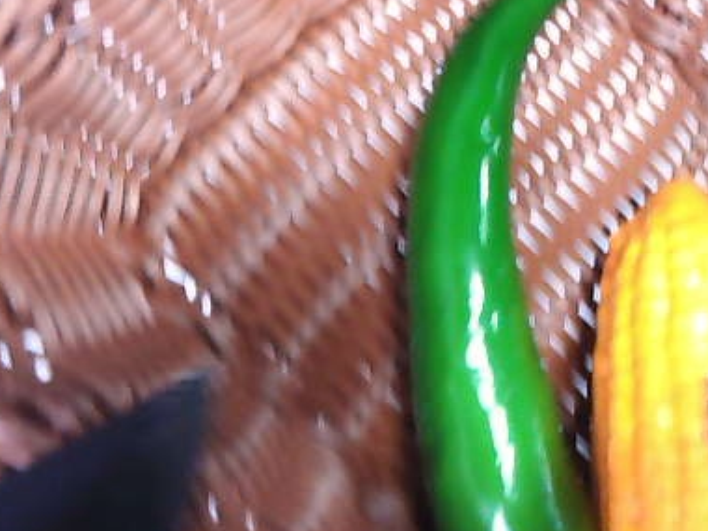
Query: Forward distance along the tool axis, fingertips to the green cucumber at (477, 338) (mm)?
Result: 62mm
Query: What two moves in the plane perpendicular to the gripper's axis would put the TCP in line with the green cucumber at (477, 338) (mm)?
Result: right 4mm, then down 23mm
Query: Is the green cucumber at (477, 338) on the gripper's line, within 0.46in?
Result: no
